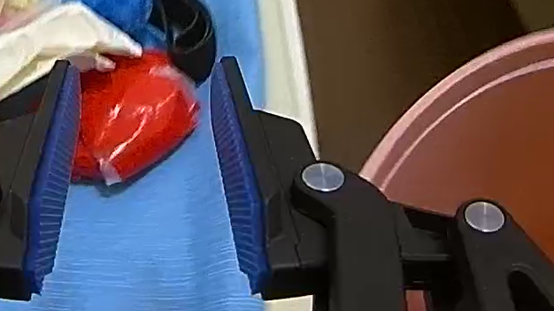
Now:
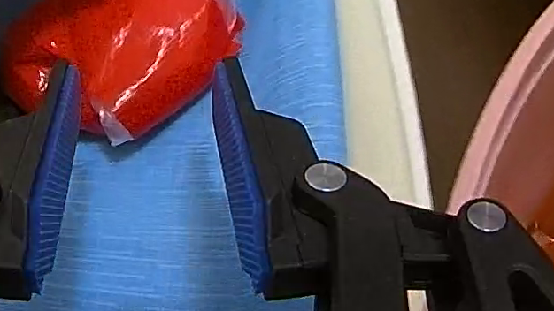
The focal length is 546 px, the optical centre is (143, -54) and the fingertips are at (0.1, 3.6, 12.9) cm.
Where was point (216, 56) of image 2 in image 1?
[181, 127]
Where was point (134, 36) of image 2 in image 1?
[124, 111]
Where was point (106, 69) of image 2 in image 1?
[103, 133]
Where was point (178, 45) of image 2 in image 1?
[154, 118]
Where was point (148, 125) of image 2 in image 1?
[135, 169]
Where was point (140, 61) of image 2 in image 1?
[127, 128]
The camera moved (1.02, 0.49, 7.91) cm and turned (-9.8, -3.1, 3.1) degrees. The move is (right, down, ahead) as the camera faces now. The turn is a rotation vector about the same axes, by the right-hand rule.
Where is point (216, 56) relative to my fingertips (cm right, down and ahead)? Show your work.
Same point in image 1: (181, 127)
Lens distortion: too large to triangulate
Estimated depth: about 16.5 cm
Right of the camera = (x - centre x) * depth / focal length = (216 - 143) * 16.5 / 546 = 2.2 cm
Down from the camera = (y - centre y) * depth / focal length = (56 - (-54)) * 16.5 / 546 = 3.3 cm
From the fingertips = (right, down, depth) - fingertips = (2.2, 3.3, 16.5) - (0.1, 3.6, 12.9) = (2.1, -0.3, 3.6) cm
If I closed now, would that point be between the fingertips? no
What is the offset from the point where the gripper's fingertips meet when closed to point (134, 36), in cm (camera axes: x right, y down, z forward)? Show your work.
Same point in image 1: (124, 111)
Lens distortion: small
Corrected for the turn = (124, 111) rotated by (9.8, 3.1, -3.1) degrees = (160, 13)
Shift in x = 160 - 134 = 26 px
Pixels from centre = 160 - 143 = 17 px
Depth = (focal length * move right - pixels from centre * move ahead) / shift = (546 * 1.02 - 17 * 7.91) / 26 = (556.92 - 134.47) / 26 = 422.45 / 26 = 16.2 cm
Right of the camera = (x - centre x) * depth / focal length = (134 - 143) * 16.2 / 546 = -0.3 cm
Down from the camera = (y - centre y) * depth / focal length = (36 - (-54)) * 16.2 / 546 = 2.7 cm
From the fingertips = (right, down, depth) - fingertips = (-0.3, 2.7, 16.2) - (0.1, 3.6, 12.9) = (-0.4, -0.9, 3.3) cm
If I closed now, would that point be between the fingertips? no
